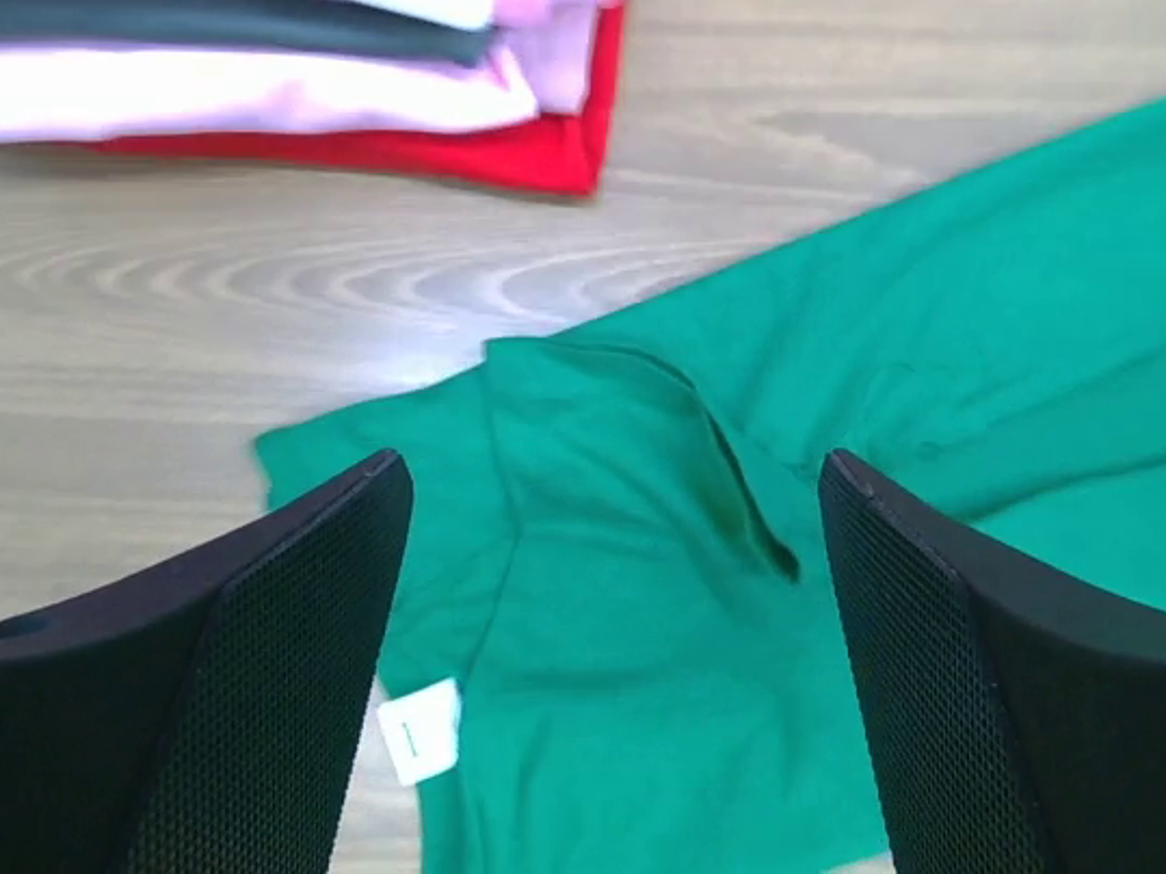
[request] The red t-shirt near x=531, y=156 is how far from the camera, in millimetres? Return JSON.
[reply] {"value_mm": 331}
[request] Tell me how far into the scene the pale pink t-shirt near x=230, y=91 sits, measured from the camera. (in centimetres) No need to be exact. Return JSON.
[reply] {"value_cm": 29}
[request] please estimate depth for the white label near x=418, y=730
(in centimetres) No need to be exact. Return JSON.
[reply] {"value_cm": 32}
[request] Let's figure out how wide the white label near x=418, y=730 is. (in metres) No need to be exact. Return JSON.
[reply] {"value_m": 0.03}
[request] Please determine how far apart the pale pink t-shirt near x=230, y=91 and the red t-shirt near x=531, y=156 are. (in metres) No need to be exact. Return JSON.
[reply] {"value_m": 0.11}
